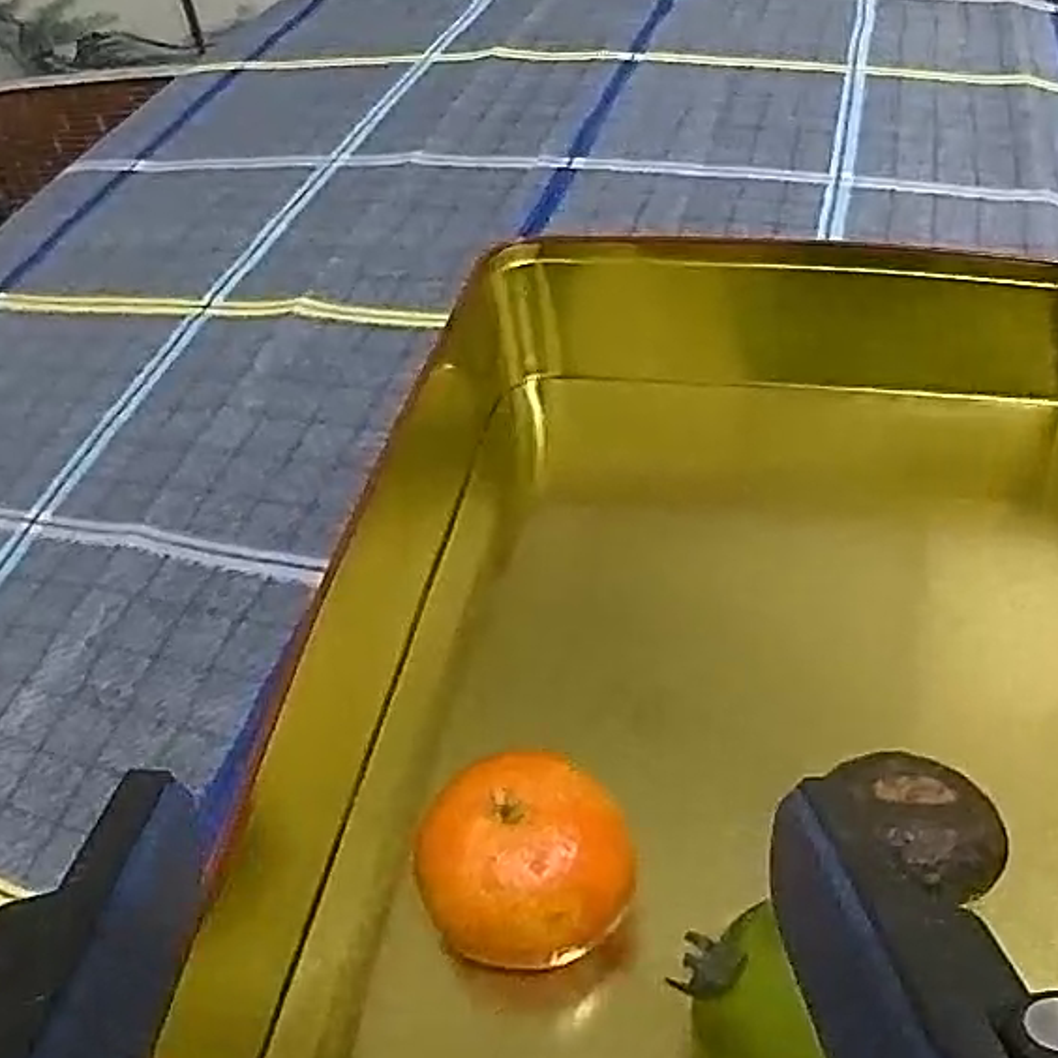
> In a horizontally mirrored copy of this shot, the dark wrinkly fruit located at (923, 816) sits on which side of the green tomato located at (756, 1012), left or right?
left
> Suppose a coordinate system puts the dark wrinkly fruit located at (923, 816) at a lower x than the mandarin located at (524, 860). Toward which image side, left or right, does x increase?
left
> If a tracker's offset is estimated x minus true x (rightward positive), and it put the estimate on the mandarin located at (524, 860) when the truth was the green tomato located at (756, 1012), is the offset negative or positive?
negative
